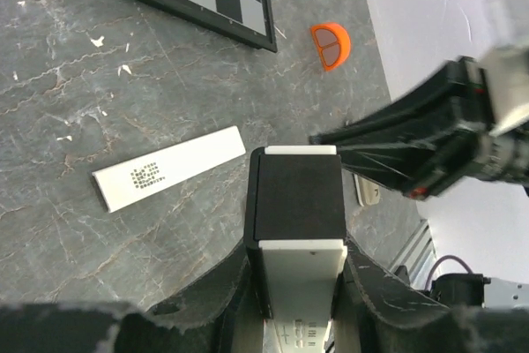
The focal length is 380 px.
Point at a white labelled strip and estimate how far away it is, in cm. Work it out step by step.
Location: (145, 175)
Opposite edges: (164, 149), (178, 182)
Apparent span = sqrt((178 - 164)**2 + (182 - 149)**2) = 36 px
Real span ~ 2.7 cm
Depth = focal length * real span / apparent span = 380 * 2.7 / 36 = 28.5 cm
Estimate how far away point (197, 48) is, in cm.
34.5
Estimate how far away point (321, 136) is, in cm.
30.0
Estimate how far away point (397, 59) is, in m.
0.776
